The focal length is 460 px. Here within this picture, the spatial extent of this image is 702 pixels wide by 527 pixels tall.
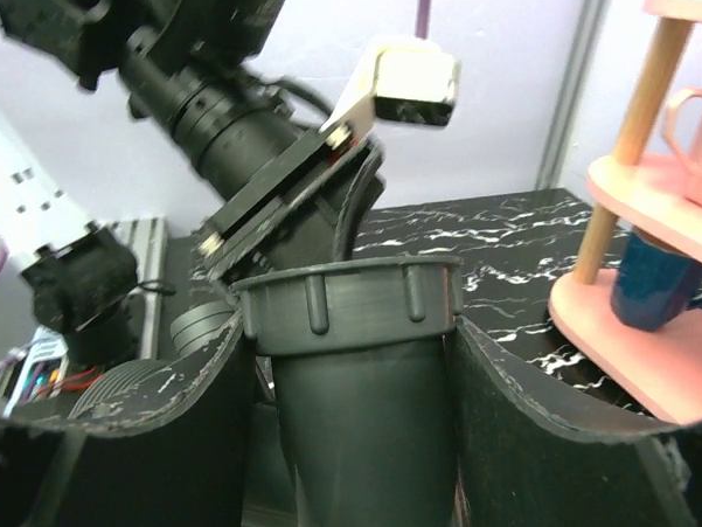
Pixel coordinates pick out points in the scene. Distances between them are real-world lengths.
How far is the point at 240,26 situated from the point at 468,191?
2.362 feet

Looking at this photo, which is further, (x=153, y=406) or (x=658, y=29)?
(x=658, y=29)

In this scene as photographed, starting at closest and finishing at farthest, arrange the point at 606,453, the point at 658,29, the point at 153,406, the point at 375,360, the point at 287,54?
the point at 606,453
the point at 153,406
the point at 375,360
the point at 658,29
the point at 287,54

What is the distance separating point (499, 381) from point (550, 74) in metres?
0.84

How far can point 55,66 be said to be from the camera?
59.7 centimetres

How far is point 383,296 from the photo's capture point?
0.11 meters

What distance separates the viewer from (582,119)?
81.6 centimetres

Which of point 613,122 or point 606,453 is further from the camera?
point 613,122

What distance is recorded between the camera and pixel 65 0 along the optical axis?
0.721 ft

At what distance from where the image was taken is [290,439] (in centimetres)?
11.8

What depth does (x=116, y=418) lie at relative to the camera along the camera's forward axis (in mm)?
68

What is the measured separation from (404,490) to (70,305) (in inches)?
15.78

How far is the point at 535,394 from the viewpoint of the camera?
0.08m

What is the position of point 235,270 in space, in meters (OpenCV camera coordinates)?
(-0.054, 0.003, 0.215)

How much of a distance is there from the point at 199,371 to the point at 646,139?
535 millimetres

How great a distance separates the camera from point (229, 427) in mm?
106

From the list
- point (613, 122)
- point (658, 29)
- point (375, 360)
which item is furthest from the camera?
point (613, 122)

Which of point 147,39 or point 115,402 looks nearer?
point 115,402

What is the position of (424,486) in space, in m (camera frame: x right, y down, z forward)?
(0.018, 0.055, 0.112)

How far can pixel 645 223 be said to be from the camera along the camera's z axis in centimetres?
40.6

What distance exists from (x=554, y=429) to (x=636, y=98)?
0.51 meters

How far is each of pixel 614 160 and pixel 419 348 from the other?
49.2 centimetres

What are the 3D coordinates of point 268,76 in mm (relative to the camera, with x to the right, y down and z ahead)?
(-121, -273, 668)
